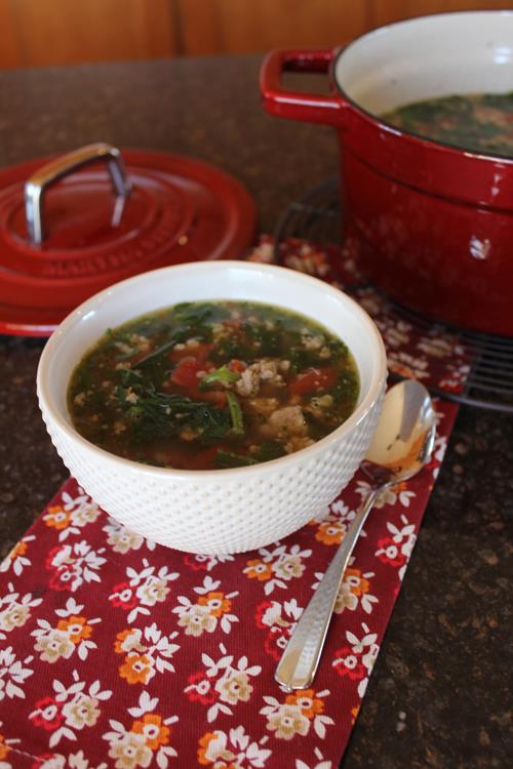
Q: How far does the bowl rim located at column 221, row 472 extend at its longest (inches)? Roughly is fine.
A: 6 in
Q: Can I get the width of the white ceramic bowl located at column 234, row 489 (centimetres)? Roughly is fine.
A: 14 cm
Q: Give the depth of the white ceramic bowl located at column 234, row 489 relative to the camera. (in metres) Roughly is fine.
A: 0.47 m
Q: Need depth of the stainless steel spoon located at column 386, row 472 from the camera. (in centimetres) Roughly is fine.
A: 56 cm
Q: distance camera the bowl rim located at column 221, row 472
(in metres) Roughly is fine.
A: 0.46 m
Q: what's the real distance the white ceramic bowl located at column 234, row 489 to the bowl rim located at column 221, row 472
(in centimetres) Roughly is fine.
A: 1 cm
